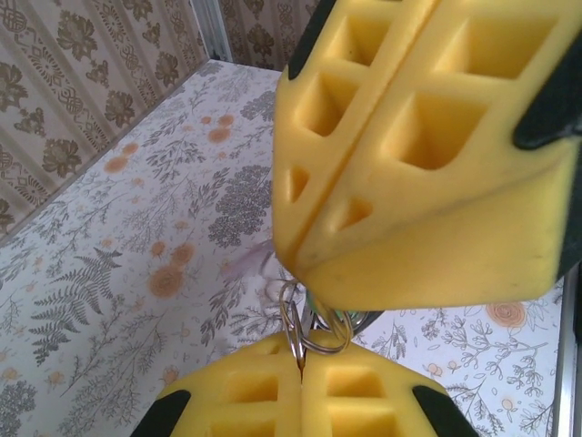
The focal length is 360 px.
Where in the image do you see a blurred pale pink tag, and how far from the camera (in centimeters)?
(244, 262), 45.7 centimeters

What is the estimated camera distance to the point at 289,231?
5.8 cm

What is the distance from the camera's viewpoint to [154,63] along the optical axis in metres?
0.705

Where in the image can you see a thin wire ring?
[305, 332]

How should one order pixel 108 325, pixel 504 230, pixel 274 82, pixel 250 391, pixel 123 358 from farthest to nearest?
1. pixel 274 82
2. pixel 108 325
3. pixel 123 358
4. pixel 250 391
5. pixel 504 230

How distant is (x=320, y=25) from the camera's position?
66 mm

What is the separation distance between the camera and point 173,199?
1.768 feet

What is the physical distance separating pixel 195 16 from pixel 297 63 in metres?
0.832

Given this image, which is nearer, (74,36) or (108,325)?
(108,325)

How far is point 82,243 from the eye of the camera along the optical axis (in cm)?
50.5

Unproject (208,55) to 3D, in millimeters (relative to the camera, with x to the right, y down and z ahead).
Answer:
(-201, -384, 830)

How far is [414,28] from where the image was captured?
53 millimetres

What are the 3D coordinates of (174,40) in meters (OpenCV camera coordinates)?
(-0.250, -0.371, 0.731)

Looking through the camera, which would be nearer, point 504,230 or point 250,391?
point 504,230

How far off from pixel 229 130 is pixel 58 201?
300mm

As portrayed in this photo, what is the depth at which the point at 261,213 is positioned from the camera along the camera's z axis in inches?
19.83

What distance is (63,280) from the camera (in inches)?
18.49

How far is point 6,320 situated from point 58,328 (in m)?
0.076

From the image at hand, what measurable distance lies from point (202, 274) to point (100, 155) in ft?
1.182
